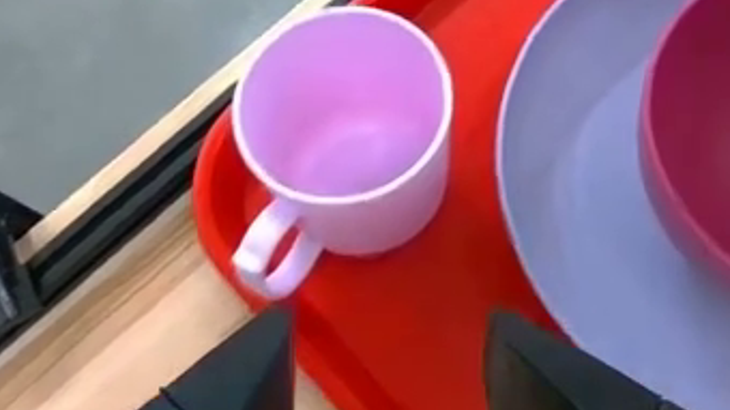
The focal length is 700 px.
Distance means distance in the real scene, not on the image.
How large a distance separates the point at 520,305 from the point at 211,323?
0.149 meters

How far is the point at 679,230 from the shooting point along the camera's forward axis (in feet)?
0.834

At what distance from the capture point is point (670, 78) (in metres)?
0.272

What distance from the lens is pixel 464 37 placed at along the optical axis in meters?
0.375

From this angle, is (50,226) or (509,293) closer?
(509,293)

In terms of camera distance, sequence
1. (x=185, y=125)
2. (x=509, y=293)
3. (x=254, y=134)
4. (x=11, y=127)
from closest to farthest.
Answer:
1. (x=254, y=134)
2. (x=509, y=293)
3. (x=185, y=125)
4. (x=11, y=127)

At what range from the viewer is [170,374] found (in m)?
0.333

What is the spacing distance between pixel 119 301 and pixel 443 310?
0.536 feet

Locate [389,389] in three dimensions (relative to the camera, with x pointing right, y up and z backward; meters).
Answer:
(0.011, -0.084, -0.315)

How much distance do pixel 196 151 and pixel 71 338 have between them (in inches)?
4.49

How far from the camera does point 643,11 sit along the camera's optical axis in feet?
1.150

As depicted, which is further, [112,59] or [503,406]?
[112,59]

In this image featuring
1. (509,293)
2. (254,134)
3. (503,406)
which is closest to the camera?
(503,406)

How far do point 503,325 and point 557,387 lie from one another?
2.2 centimetres

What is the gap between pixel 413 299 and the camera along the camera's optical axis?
32.9cm

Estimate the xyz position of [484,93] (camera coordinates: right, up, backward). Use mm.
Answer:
(61, 57, -363)

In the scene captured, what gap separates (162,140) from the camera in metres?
0.362

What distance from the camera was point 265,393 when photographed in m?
0.076

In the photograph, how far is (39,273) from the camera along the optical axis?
33.8 centimetres

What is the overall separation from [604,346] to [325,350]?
0.392 feet

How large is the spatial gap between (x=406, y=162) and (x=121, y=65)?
1.251 metres

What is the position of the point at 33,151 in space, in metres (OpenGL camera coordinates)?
(-0.682, 0.110, -1.397)

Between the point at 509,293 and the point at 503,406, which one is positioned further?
the point at 509,293
